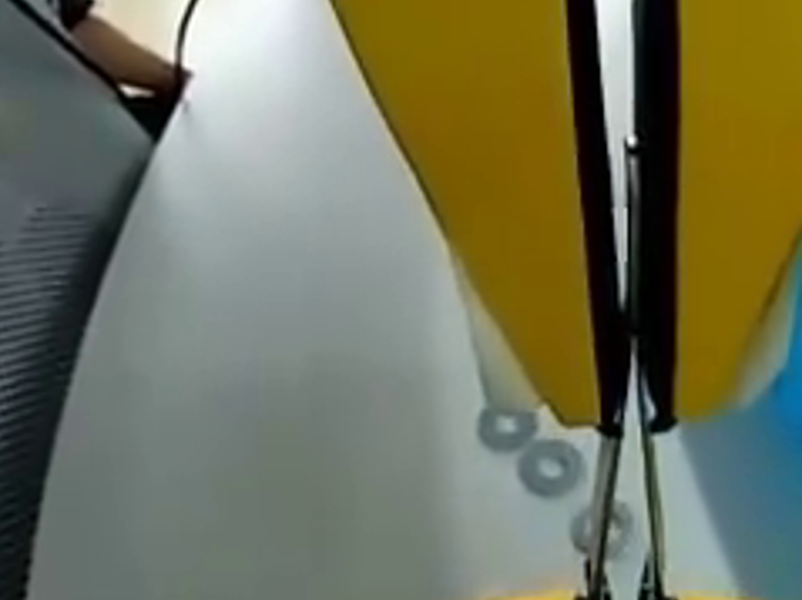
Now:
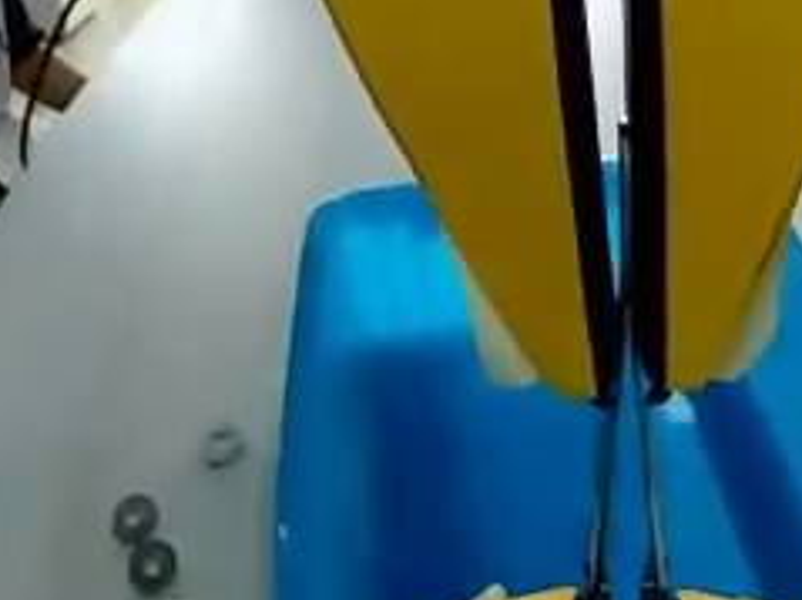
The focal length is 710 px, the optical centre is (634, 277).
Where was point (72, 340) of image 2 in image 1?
[334, 259]
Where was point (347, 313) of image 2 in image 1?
hidden
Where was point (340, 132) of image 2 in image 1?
hidden
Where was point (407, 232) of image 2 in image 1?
hidden
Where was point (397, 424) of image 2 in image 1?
hidden
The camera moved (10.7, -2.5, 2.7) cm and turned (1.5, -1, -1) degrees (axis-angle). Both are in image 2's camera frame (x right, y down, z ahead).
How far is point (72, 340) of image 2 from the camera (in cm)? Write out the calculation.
Same point in image 1: (334, 259)
Lens distortion: too large to triangulate
Depth ~ 19.6 cm
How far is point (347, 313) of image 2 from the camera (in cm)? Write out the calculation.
Same point in image 1: hidden, so can't triangulate
Depth ~ 17.7 cm
